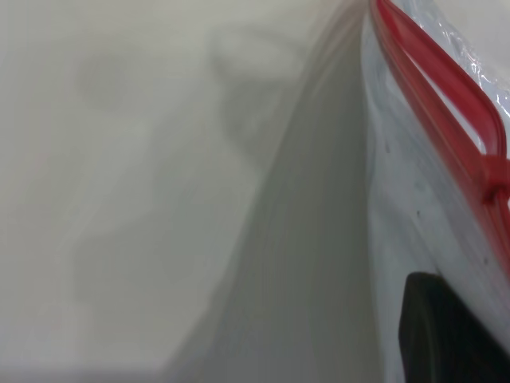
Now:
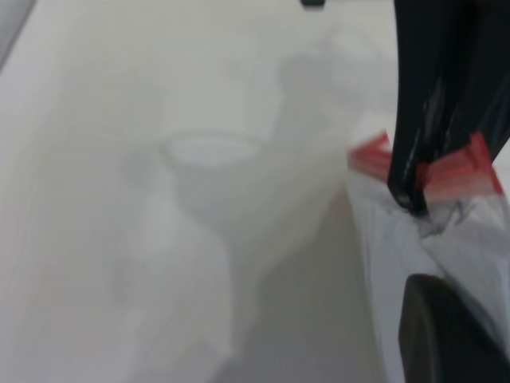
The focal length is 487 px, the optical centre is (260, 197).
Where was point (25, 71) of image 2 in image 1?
out of view
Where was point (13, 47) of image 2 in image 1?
out of view
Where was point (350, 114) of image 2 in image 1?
out of view
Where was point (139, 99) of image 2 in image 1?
out of view
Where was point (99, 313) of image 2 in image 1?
[111, 76]
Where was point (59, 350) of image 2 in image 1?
[56, 101]
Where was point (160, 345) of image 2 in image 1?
[179, 133]
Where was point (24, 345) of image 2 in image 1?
[13, 82]
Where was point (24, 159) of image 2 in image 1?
out of view
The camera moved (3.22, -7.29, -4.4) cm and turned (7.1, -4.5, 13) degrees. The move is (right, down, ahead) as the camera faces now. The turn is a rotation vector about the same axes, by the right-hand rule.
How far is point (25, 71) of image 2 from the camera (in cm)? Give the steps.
Match in image 1: out of view, so can't triangulate
Depth ≈ 33.2 cm
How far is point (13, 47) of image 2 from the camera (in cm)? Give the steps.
Match in image 1: out of view, so can't triangulate
Depth ≈ 34.2 cm
